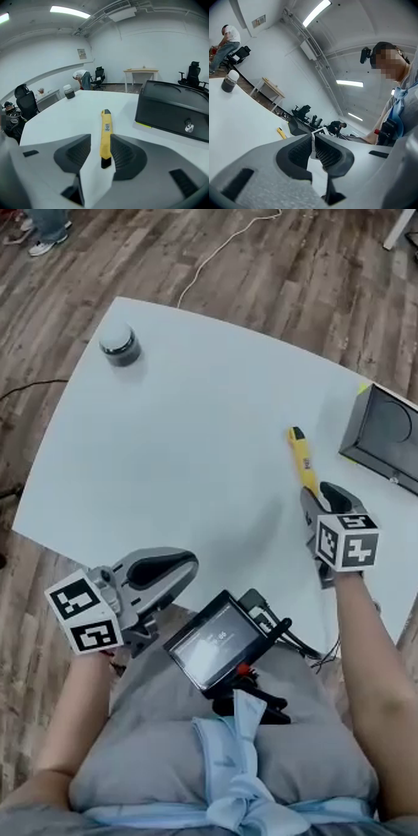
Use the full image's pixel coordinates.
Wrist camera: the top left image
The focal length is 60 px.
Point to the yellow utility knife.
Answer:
(106, 129)

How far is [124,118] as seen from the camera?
196mm

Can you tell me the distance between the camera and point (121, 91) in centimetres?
222.9

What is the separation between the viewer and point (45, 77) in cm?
156.2

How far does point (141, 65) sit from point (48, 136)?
118.07 inches

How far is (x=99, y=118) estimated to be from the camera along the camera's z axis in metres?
0.220

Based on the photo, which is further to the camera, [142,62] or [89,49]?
[89,49]

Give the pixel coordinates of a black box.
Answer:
(178, 110)

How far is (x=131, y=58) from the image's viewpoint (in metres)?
2.037

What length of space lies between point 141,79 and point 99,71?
1.933m

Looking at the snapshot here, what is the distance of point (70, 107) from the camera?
33.3cm

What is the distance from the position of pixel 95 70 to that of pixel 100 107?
10.414 feet

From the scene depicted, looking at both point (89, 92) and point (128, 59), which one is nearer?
point (89, 92)

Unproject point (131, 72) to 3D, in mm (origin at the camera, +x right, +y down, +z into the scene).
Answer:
(789, -920, 1601)

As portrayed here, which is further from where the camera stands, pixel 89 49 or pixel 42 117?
pixel 89 49

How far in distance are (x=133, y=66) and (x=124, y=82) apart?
2.919ft

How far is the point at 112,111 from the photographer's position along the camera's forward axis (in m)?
0.238

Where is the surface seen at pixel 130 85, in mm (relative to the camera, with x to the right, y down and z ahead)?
(1145, -794, 2509)

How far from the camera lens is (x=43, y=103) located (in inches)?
67.01
